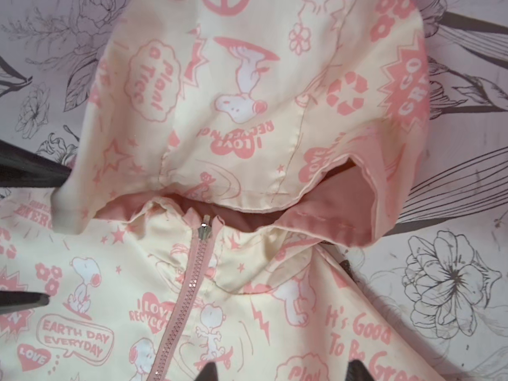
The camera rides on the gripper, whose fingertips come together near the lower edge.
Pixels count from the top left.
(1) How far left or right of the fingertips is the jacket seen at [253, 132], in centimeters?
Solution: left: 2.3 cm
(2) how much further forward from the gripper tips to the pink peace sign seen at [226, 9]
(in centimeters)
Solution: 13.5 cm
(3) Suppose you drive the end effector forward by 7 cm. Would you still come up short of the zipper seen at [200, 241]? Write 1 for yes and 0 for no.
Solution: 1
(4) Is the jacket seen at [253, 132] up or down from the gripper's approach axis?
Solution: up
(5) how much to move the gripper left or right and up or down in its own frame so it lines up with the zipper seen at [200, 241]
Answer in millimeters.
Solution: left: 67 mm and down: 29 mm
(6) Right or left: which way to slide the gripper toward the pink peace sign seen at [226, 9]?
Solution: left
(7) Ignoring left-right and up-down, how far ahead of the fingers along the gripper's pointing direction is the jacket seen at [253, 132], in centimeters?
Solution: 14.8 cm
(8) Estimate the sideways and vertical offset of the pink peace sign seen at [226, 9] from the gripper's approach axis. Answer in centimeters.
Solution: left: 3.4 cm and up: 11.5 cm
